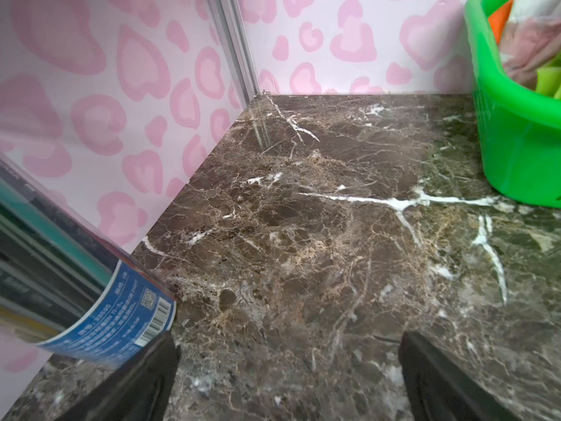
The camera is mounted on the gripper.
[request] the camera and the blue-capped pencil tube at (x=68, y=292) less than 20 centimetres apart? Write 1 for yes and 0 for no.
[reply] 1
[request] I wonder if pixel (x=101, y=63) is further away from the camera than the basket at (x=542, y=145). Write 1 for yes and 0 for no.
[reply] 1
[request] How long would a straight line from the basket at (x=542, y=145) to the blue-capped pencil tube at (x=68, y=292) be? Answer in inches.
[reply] 12.3
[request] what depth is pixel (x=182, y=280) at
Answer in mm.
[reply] 235
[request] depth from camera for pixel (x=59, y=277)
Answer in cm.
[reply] 13.6
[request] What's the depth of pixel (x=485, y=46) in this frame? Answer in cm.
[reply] 17.4
